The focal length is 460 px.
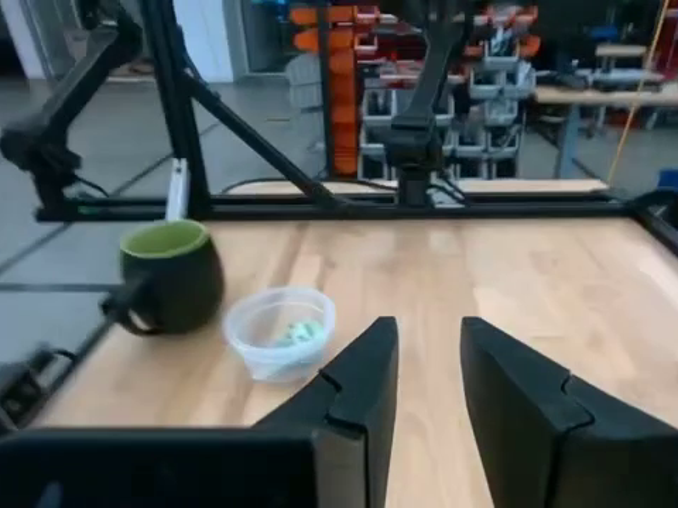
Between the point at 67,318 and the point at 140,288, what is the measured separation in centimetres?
188.9

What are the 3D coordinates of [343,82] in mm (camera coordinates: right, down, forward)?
(32, -914, 2433)

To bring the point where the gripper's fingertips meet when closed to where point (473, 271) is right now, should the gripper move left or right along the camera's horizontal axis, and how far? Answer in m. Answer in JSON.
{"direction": "right", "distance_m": 0.161}

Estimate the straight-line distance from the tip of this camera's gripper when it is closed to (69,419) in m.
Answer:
0.424

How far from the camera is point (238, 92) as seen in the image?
4.963m

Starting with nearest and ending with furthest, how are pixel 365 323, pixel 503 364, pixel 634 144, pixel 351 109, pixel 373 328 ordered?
1. pixel 503 364
2. pixel 373 328
3. pixel 365 323
4. pixel 351 109
5. pixel 634 144

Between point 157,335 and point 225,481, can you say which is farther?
point 157,335

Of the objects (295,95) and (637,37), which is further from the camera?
(637,37)

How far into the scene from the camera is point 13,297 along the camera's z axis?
7.298 ft

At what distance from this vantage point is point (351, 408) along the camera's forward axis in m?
0.063

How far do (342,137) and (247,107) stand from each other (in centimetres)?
206.6

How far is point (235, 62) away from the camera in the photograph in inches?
200.33

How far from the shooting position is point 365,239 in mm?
699

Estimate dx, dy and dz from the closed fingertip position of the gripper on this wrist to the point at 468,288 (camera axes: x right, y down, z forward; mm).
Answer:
(143, 25, 455)

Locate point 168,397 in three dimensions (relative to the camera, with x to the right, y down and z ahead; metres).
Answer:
(-0.156, 0.133, 0.437)

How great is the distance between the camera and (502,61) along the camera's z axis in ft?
6.753

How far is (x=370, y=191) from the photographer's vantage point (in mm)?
831

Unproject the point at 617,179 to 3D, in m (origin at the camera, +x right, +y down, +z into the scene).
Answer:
(1.897, -0.506, 2.917)

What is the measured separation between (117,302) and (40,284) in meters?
2.215

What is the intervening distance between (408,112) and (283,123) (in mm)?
3329

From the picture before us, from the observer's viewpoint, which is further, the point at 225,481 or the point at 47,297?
the point at 47,297

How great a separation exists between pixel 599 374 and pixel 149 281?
44.7 centimetres

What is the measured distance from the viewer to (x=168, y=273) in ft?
1.514

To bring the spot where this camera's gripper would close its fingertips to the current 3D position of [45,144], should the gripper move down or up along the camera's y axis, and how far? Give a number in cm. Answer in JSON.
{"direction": "up", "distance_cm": 18.1}

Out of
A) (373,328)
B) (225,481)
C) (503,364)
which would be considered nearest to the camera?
(225,481)

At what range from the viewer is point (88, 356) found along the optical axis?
0.495 metres

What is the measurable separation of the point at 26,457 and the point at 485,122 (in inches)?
94.94
